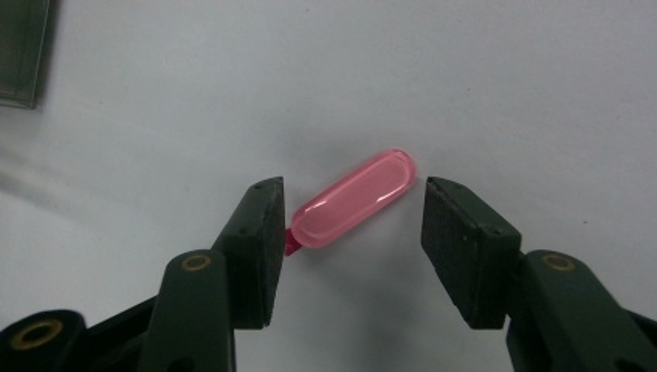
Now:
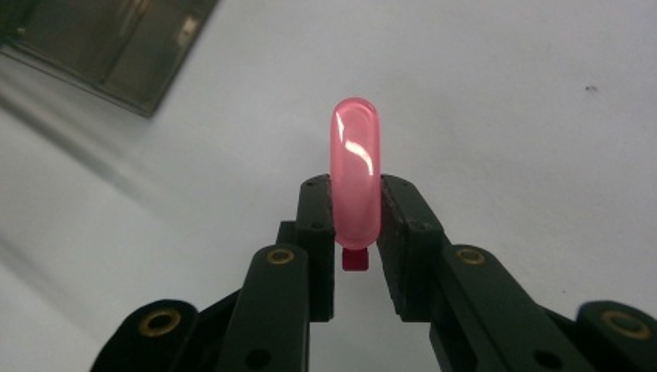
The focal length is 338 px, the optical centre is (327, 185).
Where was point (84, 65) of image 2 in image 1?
out of view
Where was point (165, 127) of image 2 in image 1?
[59, 115]
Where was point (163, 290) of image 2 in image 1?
[116, 305]
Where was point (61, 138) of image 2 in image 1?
out of view
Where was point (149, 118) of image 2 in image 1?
[35, 108]
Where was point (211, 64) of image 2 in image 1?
[89, 19]
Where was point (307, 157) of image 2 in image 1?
[237, 115]
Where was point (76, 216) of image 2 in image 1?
out of view
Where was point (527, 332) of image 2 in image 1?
on the gripper
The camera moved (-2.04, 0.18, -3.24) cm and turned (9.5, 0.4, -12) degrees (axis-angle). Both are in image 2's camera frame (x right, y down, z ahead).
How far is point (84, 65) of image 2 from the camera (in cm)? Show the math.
In image 1: out of view, so can't triangulate
Depth by eye ~ 12.8 cm
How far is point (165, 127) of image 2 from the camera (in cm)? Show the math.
In image 1: (59, 115)
Lens distortion: small
Without the rotation = (59, 115) rotated by (-9.5, -0.4, 12) degrees = (78, 119)
Disparity in x = 78 - 165 = -87 px
Pixels from centre = 78 - 327 = -249 px
Depth = (focal length * move right - pixels from centre * move ahead) / disparity = (338 * (-2.04) - (-249) * (-3.24)) / (-87) = (-689.52 - 806.76) / (-87) = -1496.28 / (-87) = 17.2 cm
